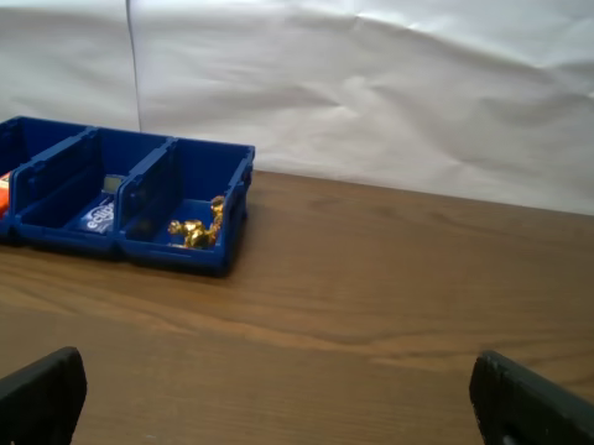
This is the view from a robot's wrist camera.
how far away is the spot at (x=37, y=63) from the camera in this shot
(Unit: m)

0.568 m

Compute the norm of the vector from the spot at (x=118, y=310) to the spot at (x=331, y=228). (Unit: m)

0.259 m

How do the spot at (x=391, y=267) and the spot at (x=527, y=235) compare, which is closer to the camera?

the spot at (x=391, y=267)

